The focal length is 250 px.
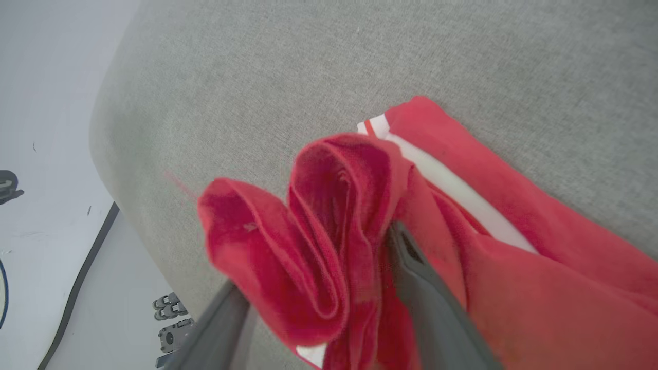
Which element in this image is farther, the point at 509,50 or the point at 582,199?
the point at 509,50

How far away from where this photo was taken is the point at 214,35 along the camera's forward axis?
0.248 m

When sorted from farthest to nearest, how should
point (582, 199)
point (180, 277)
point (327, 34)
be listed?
point (180, 277) > point (327, 34) > point (582, 199)

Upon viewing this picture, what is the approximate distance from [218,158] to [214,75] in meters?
0.082

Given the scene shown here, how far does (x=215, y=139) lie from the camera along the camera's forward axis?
22.4 centimetres

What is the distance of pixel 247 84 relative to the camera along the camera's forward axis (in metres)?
0.215

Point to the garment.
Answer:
[308,232]

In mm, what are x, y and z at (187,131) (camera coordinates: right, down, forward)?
(-136, -51, 243)

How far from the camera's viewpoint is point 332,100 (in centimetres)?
17.8

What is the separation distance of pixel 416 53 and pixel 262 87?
0.120 m

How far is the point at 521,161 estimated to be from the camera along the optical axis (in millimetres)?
128

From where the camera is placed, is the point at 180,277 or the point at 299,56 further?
the point at 180,277

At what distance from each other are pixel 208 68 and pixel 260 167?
125mm

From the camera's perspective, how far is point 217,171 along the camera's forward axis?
21.9 cm

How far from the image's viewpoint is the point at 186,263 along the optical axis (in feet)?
0.791

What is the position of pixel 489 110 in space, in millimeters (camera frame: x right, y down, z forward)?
(89, -40, 138)

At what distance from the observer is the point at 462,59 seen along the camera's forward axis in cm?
14.9

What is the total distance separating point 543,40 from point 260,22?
0.211 metres
